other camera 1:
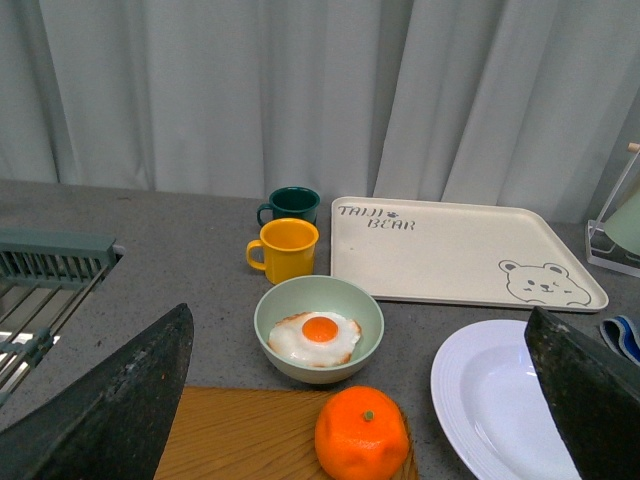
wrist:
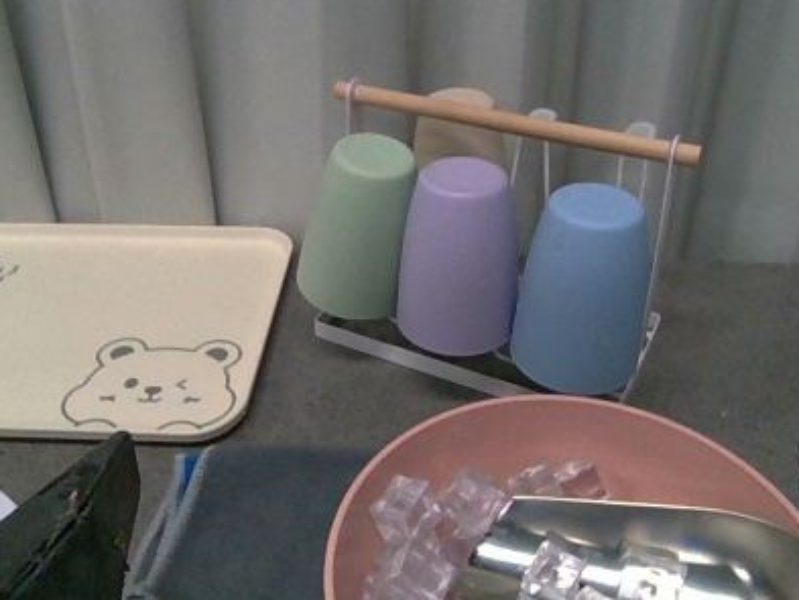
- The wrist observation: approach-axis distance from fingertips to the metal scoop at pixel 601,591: 5.4 inches.
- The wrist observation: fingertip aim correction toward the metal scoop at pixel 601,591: Right: 3.0 inches and down: 7.8 inches.
